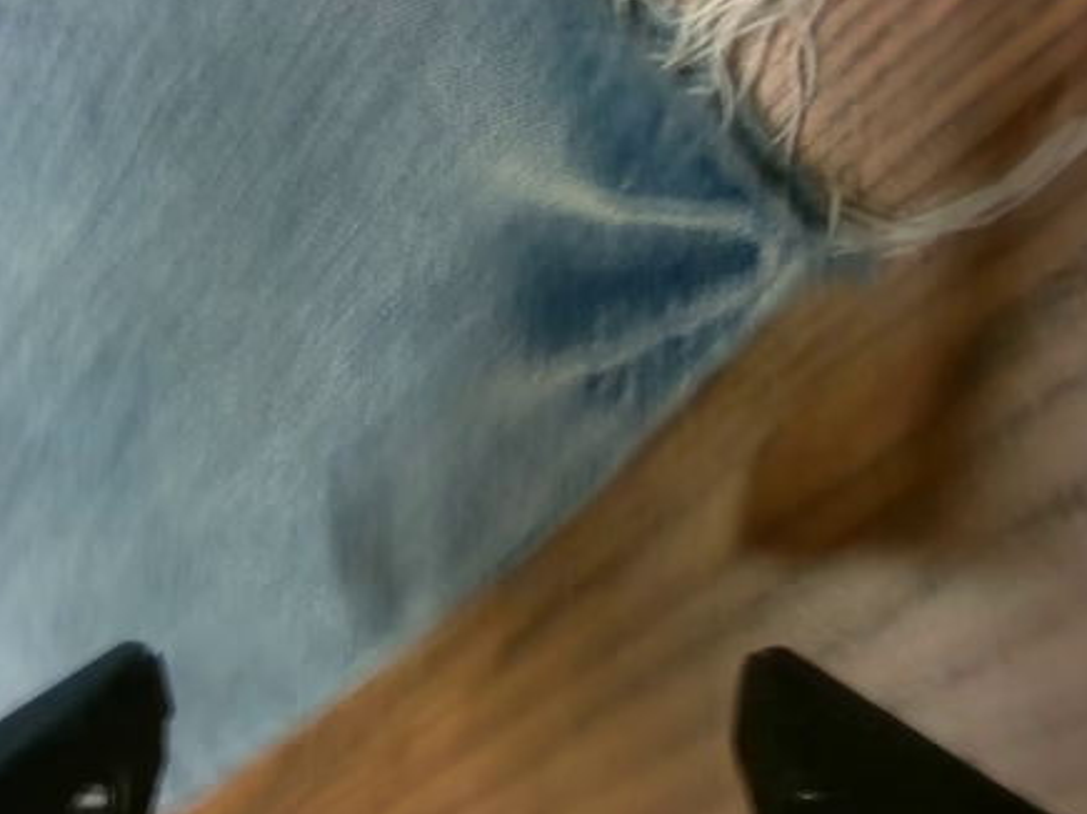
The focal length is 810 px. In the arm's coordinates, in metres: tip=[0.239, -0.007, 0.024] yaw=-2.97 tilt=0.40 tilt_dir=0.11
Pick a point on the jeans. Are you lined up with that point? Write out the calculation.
Jeans: at (266, 248)
Going straight down, the gripper lands at: (537, 540)
Gap right in the image: about -0.046 m
Gap up in the image: about 0.040 m
Image right, in the arm's axes = (cos(yaw), sin(yaw)) = (cos(-2.97), sin(-2.97)) = (-0.985, -0.171)
Image up, in the arm's axes = (-sin(yaw), cos(yaw)) = (0.171, -0.985)
Move = gap right * image right + gap up * image up = -0.046 * (-0.985, -0.171) + 0.040 * (0.171, -0.985) = (0.052, -0.032) m
New position = tip + move = (0.239, -0.007) + (0.052, -0.032) = (0.291, -0.039) m
Length of the move = sqrt(0.052^2 + (-0.032)^2) = 0.061 m
Lined up (within 0.02 m)? 0.061 >= 0.02, so no
